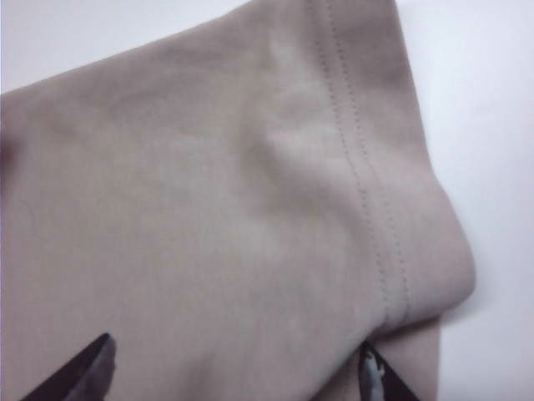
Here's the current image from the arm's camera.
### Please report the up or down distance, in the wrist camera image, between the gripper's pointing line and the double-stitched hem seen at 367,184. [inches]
Up 0.9 inches.

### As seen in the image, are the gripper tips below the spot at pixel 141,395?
No.

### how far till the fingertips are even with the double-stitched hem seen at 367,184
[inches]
1.8 inches.

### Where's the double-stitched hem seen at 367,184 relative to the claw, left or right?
Right.

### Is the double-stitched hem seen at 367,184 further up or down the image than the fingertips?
Up.

